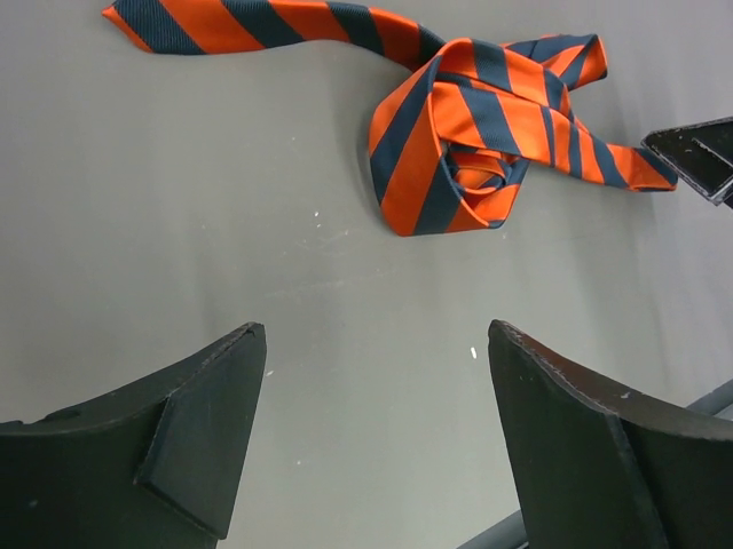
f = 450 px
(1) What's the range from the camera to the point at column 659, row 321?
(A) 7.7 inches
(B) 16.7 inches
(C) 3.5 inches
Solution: B
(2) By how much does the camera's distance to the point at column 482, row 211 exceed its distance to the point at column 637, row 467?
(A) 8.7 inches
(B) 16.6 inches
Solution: A
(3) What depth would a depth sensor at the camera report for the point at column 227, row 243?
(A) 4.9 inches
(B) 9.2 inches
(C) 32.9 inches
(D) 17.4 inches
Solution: B
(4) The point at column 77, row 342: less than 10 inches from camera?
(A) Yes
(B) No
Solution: A
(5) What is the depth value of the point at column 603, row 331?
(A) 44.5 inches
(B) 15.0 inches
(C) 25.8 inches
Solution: B
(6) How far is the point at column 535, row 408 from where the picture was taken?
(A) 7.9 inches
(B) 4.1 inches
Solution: B
